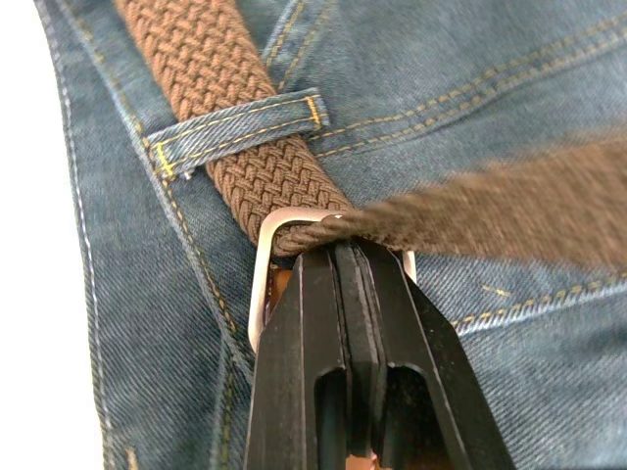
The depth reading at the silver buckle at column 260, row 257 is 93 mm.
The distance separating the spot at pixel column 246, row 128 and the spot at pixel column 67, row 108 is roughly 72 mm.
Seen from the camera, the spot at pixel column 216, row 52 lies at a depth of 115 mm.
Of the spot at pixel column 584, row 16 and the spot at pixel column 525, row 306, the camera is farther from the spot at pixel column 584, row 16.
